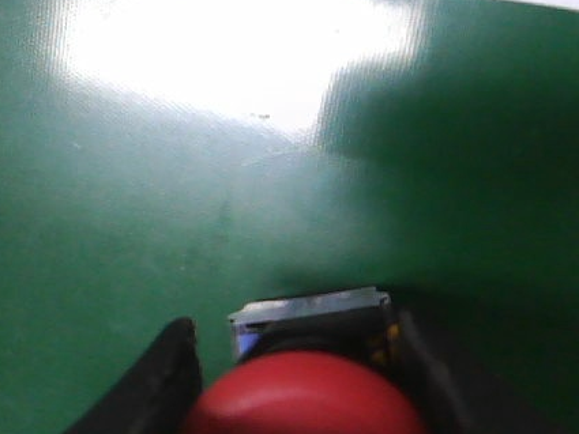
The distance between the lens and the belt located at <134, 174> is seven inches.
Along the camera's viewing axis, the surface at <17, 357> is seven inches out.
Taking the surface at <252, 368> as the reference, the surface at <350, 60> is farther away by three inches.
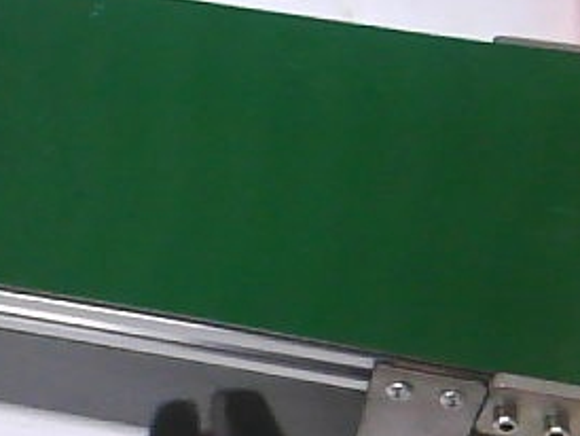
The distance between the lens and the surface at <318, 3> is twenty-one inches.
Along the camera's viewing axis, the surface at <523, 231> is fourteen inches out.
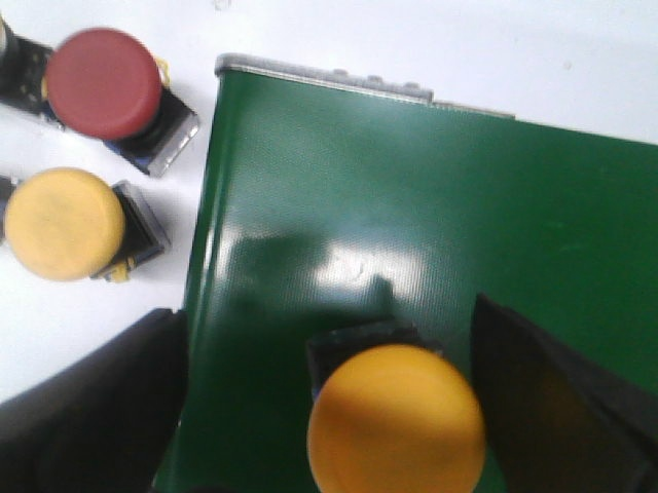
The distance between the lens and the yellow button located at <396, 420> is four inches.
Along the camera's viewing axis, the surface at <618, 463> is three inches out.
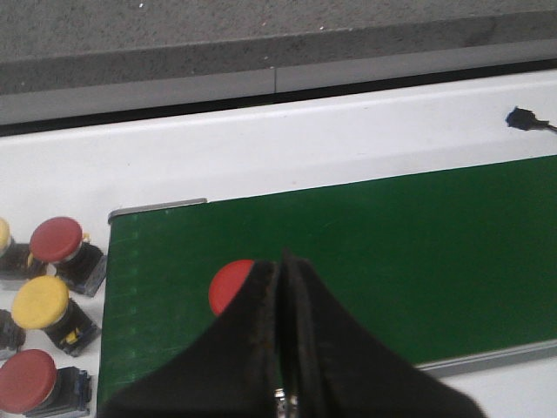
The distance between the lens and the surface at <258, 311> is three inches.
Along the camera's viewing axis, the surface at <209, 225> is thirteen inches out.
